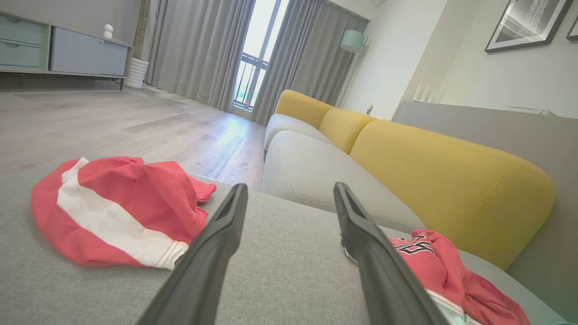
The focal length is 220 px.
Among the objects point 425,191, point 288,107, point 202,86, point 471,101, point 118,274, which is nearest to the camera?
point 118,274

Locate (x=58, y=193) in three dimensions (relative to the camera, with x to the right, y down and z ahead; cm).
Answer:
(-24.1, 2.3, 21.9)

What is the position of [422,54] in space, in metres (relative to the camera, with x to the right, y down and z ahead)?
(1.070, -0.946, 1.727)

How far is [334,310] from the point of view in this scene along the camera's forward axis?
0.786 feet

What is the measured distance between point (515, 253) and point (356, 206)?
3.422 feet

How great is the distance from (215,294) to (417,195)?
1029 mm

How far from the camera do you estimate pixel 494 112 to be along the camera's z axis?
103.6cm

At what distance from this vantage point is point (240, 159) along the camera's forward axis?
172.6cm

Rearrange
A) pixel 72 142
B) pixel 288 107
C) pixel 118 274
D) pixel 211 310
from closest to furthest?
pixel 211 310, pixel 118 274, pixel 72 142, pixel 288 107

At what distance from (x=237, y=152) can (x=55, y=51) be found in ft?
4.930

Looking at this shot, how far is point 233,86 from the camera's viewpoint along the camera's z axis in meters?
3.480

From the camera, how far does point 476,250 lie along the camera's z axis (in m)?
0.721

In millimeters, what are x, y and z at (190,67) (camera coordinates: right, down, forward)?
(-1518, -1621, 3363)

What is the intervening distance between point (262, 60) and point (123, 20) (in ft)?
6.089

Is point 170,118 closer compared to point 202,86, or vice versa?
point 170,118

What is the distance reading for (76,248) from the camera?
0.193 meters

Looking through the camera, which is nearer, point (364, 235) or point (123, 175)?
point (364, 235)

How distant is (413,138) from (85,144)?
1677mm

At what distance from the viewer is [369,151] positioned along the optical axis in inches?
57.43

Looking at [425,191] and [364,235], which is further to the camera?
[425,191]

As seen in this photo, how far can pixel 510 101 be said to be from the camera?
4.046 feet

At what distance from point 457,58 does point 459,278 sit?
213.2cm

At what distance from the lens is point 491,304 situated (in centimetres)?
32.8
